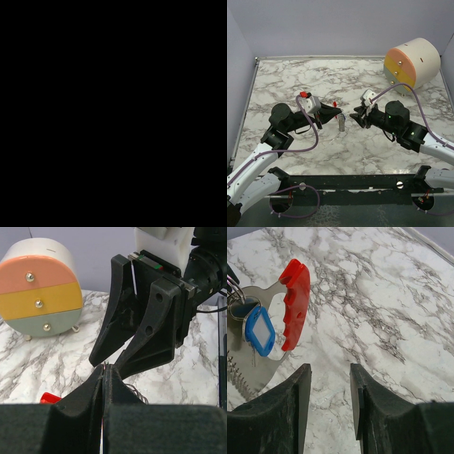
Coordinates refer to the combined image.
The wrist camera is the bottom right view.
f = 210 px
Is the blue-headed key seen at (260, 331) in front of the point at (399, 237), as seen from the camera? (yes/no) yes
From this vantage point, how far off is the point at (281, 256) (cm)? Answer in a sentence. The point at (281, 256) appears at a camera distance of 54.3 cm.
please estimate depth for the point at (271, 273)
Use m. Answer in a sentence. From the viewpoint of this photo, the point at (271, 273) is 0.512 m away.
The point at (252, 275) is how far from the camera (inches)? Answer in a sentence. The camera sees the point at (252, 275) at a depth of 19.9 in.
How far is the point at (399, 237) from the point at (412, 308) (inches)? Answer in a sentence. The distance separating the point at (399, 237) and the point at (412, 308) is roughly 10.6 in.
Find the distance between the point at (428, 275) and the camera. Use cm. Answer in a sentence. Along the camera's viewing axis, the point at (428, 275) is 54.4 cm out.
